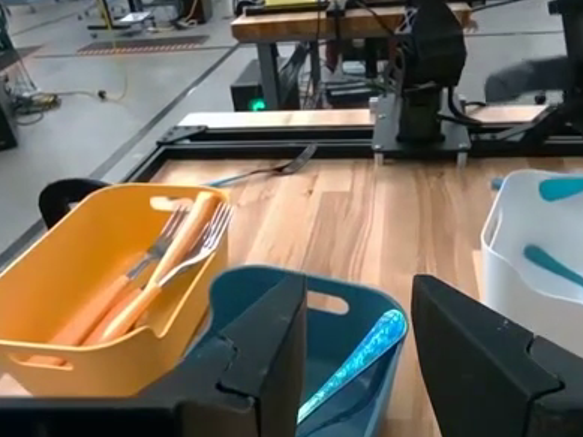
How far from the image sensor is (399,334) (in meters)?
0.281

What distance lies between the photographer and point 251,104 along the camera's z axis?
213.0 cm

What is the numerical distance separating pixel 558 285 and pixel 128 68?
15.215 feet

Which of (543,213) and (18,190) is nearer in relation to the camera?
(543,213)

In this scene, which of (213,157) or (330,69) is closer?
(213,157)

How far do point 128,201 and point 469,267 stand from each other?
0.337 metres

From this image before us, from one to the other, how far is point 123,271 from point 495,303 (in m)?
0.342

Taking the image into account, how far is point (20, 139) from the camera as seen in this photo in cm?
328.0

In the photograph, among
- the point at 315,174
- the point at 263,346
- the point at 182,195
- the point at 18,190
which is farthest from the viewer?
the point at 18,190

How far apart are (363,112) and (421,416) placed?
542 millimetres

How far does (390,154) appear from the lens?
2.088 feet

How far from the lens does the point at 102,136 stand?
3.167 meters

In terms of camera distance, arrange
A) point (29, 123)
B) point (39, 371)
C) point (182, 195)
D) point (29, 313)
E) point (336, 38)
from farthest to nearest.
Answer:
point (29, 123) > point (336, 38) > point (182, 195) > point (29, 313) > point (39, 371)

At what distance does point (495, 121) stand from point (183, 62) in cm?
421.7

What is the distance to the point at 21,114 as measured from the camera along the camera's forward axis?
370.0 cm

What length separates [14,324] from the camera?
387mm

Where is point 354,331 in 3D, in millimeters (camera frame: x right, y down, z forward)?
(45, 79, 339)

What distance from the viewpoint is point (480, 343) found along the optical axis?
0.235 feet

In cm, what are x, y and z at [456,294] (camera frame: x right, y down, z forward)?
(3.2, 1.5, 9.2)

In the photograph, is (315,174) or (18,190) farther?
(18,190)

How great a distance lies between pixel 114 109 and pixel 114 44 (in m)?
2.113

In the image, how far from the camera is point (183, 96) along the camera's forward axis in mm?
3656

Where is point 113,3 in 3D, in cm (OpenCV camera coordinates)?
(-198.9, -241.1, 551.4)
